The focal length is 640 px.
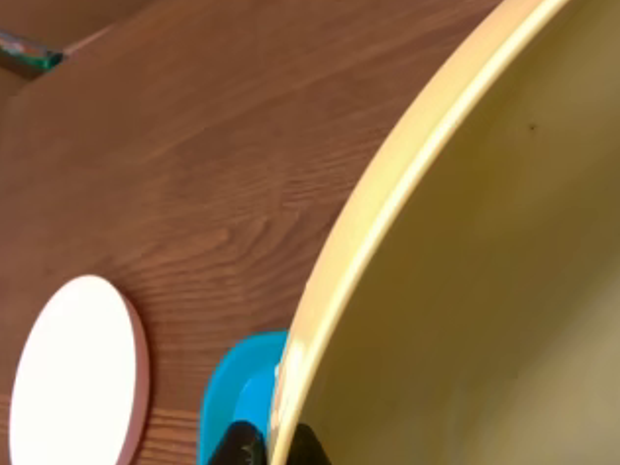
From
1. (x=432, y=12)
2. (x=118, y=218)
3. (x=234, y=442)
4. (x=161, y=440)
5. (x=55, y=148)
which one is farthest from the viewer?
(x=55, y=148)

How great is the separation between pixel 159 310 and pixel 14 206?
13.01 inches

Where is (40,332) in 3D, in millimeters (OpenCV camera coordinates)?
(-237, 88, 545)

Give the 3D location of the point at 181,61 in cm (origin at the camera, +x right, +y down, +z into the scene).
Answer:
(-11.0, -14.5, 53.5)

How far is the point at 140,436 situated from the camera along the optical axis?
439mm

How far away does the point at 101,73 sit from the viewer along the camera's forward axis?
633 mm

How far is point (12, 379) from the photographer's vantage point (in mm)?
590

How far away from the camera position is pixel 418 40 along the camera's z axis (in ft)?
1.200

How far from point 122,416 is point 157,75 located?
0.291m

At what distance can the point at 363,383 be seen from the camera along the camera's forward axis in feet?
0.303

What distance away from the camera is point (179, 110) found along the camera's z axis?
1.696 feet

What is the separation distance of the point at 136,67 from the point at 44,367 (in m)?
0.284

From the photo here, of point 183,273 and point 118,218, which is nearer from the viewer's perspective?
point 183,273

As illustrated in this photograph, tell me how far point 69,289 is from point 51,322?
37 mm

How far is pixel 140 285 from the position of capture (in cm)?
48.9

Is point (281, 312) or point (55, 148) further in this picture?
point (55, 148)

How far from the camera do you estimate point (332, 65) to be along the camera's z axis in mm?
408

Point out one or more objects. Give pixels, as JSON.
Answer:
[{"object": "pale yellow-green plate", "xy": [583, 252]}]
